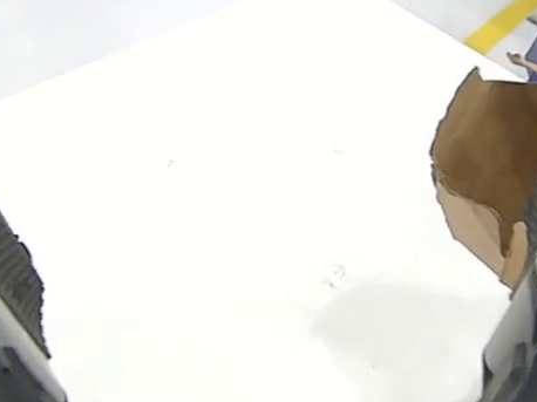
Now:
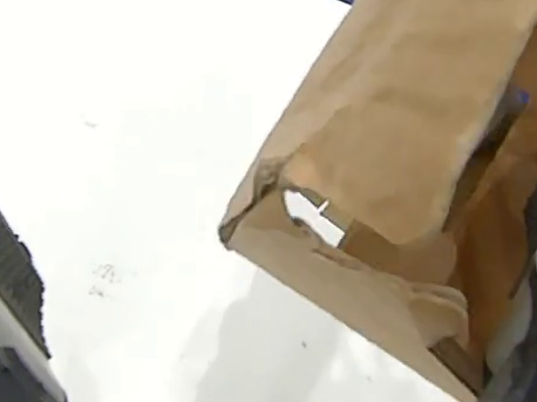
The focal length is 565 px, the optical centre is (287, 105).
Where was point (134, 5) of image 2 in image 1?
[382, 66]
